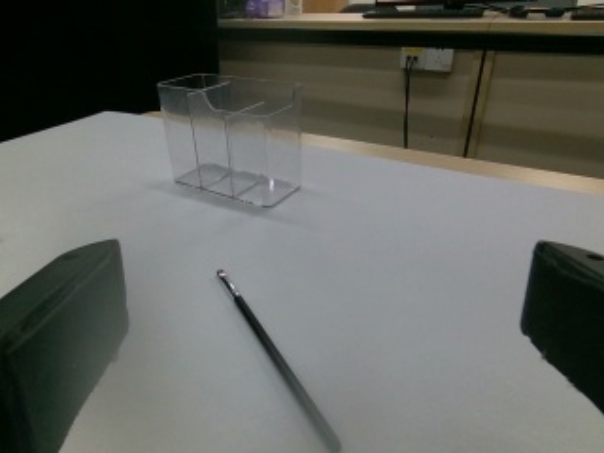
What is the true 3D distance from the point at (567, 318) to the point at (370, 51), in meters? 1.521 m or so.
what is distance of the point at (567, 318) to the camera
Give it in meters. The depth is 0.074 m.
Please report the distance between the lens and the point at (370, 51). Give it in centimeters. Close to 144.5 cm.
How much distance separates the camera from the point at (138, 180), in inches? Close to 17.0 in.
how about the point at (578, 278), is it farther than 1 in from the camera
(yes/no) Yes.
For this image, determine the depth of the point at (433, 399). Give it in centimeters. Approximately 19.9 cm.
